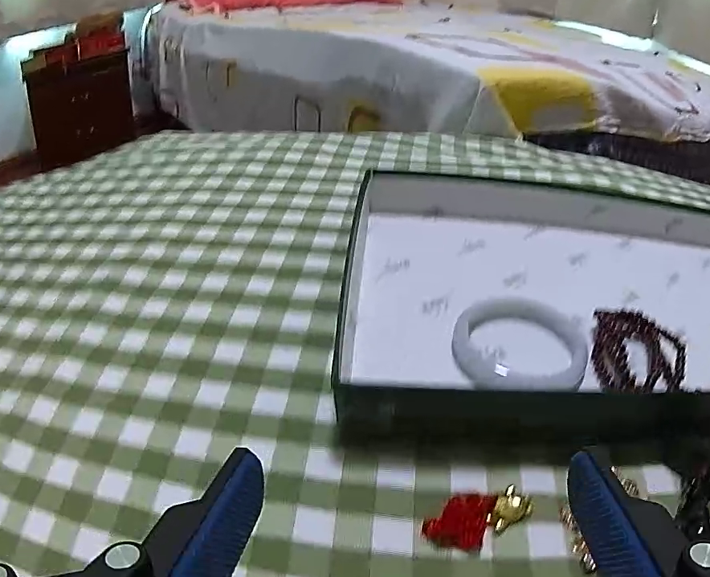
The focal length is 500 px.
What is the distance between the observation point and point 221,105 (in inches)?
49.16

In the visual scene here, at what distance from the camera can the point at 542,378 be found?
0.216 meters

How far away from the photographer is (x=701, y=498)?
0.506ft

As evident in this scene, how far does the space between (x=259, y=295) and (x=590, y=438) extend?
0.627 ft

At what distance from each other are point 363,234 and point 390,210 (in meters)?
0.063

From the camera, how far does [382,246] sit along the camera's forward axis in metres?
0.323

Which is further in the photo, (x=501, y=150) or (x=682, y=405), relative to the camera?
(x=501, y=150)

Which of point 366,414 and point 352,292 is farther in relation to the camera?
point 352,292

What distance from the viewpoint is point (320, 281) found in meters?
0.293

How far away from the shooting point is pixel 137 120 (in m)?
2.081

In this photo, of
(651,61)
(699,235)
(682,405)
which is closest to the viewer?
(682,405)

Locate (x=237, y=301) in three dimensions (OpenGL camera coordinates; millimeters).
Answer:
(-67, -7, -277)

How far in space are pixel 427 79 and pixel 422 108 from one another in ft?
0.130

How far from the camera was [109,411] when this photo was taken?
209 millimetres

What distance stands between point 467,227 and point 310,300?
0.134m

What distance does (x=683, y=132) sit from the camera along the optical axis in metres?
0.839

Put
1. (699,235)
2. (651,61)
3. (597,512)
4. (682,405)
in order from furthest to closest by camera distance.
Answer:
(651,61) → (699,235) → (682,405) → (597,512)

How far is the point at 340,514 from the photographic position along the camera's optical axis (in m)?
0.170

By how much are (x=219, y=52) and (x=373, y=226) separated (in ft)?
3.608

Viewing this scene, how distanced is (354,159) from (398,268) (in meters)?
0.192

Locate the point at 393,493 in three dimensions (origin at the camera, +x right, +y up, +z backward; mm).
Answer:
(14, -78, -177)

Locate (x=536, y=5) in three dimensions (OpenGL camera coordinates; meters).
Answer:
(0.747, 1.264, -1.811)

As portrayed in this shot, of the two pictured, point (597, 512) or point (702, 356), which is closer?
point (597, 512)
